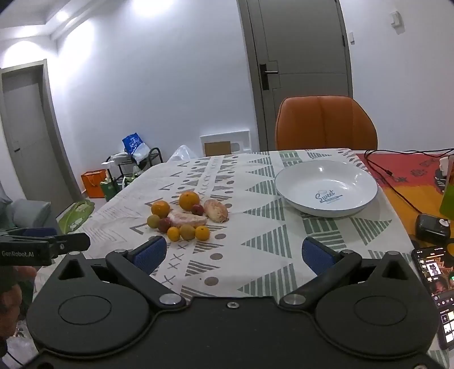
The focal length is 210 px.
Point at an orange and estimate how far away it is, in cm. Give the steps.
Position in the image: (189, 199)
Edge pixels: (180, 206), (196, 193)
Size in the image = √((196 − 180)² + (206 − 193)²) = 21 px
True size ≈ 4.2 cm
Depth = focal length × true size ÷ size in the image = 210 × 4.2 ÷ 21 = 42.0 cm
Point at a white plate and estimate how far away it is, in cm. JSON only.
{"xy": [328, 188], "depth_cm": 40.7}
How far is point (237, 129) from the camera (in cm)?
183.7
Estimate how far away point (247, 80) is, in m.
1.623
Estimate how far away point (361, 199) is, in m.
0.334
